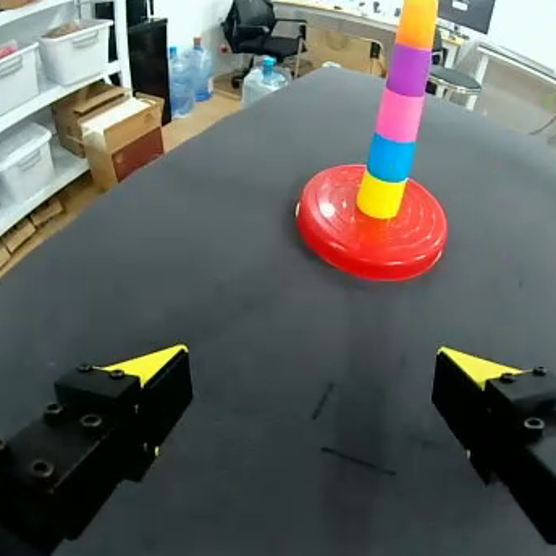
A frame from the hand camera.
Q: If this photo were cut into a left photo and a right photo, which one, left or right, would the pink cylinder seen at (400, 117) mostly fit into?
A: right
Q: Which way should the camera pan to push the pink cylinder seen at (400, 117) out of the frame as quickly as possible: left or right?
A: left
